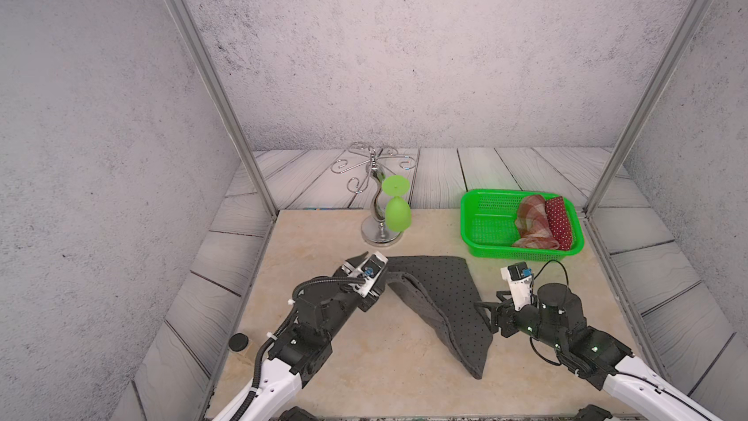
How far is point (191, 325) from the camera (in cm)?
82.1
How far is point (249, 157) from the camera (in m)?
1.071
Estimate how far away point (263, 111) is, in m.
0.981
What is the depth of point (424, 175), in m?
1.160
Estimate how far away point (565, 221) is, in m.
1.067
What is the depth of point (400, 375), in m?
0.854
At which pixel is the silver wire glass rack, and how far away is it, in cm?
(375, 232), 116.7 cm
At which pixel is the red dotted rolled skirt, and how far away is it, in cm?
(558, 221), 107.1 cm
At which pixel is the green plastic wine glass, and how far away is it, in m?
(397, 216), 1.003 m
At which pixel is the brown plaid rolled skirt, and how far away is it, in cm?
(532, 222), 106.2 cm
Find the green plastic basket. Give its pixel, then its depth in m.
(488, 217), 1.202 m
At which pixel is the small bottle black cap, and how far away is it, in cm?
(238, 341), 81.1 cm
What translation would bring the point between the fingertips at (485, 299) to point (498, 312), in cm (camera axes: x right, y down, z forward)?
0.7, 0.8, -9.4
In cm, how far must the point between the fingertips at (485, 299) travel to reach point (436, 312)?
11.9
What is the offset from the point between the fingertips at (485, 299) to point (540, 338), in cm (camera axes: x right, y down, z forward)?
7.5, 4.7, -13.5
